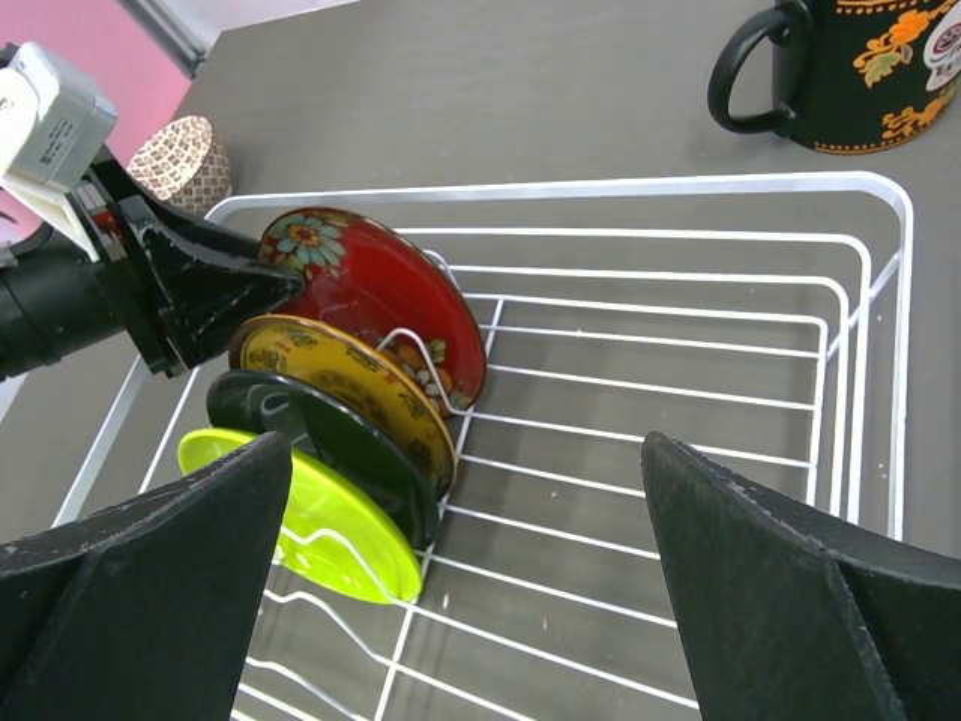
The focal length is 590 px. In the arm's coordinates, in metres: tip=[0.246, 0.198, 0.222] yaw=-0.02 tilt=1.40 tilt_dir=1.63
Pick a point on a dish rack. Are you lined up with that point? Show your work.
Dish rack: pixel (753, 344)
Going straight down, the gripper lands at: (618, 578)
Gap right in the image ≈ 0.093 m
Gap up in the image ≈ 0.123 m
Image right, in the arm's axes = (cos(yaw), sin(yaw)) = (cos(-0.02), sin(-0.02)) = (1.000, -0.020)
Image up, in the arm's axes = (-sin(yaw), cos(yaw)) = (0.020, 1.000)
Move = gap right × image right + gap up × image up = 0.093 × (1.000, -0.020) + 0.123 × (0.020, 1.000) = (0.095, 0.121) m
New position = tip + move = (0.246, 0.198) + (0.095, 0.121) = (0.341, 0.319) m
Length of the move = √(0.095² + 0.121²) = 0.154 m
Lined up (within 0.02 m)? 0.154 ≥ 0.02, so no
